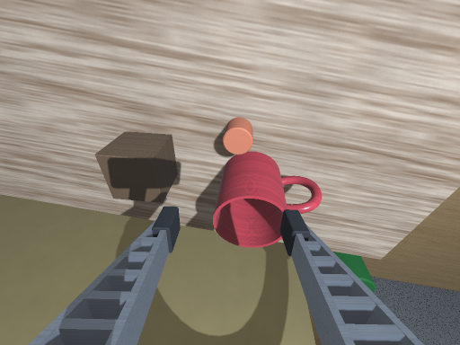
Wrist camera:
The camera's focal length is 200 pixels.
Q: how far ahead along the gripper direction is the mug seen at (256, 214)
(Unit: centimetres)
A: In the pointing direction, the distance still to close between the jaws and the mug seen at (256, 214) is 10.4 centimetres.
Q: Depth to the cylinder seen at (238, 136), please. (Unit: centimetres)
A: The z-distance from the camera to the cylinder seen at (238, 136) is 19.2 centimetres.
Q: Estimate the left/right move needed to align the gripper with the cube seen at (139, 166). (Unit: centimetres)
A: I need to move sideways to line up with the cube seen at (139, 166), and the move is 8.8 centimetres left.
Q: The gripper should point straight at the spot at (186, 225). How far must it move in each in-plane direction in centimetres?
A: In the plane normal to the approach direction, the tool must move to align with the spot at (186, 225) by 7.3 centimetres left and 14.0 centimetres down.
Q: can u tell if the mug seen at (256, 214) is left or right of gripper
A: The mug seen at (256, 214) lies to the gripper's right.
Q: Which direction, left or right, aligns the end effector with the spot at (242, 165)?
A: Measured against the claw, the spot at (242, 165) lies right.
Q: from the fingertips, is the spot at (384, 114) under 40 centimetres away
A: Yes
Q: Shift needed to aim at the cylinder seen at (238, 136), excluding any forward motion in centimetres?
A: Lining up the fingers on the cylinder seen at (238, 136) means moving them 0.8 centimetres right and 2.8 centimetres up.
